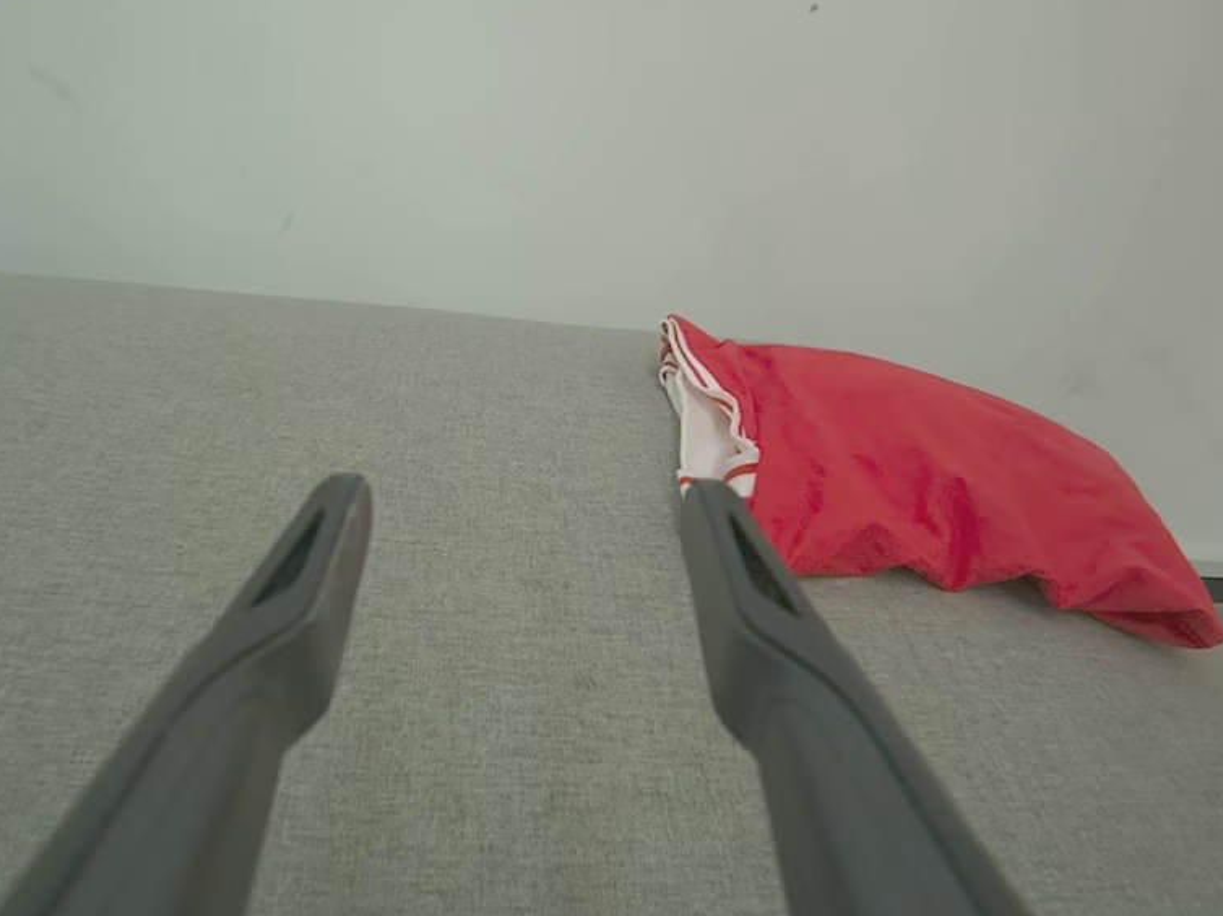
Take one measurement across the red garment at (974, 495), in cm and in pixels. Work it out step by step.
Actual size ≈ 19.3 cm
Opposite edges: (683, 434), (1171, 537)
Size in pixels = √((1171 - 683)² + (537 - 434)²) = 499 px
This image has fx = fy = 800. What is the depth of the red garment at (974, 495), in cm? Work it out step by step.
Distance = focal length × actual size / size in pixels = 800 × 19.3 / 499 = 30.9 cm
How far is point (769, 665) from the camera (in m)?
0.078
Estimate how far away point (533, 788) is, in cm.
20.4
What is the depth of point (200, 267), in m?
0.638
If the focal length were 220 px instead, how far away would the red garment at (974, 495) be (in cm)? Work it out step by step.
Distance = focal length × actual size / size in pixels = 220 × 19.3 / 499 = 8.5 cm
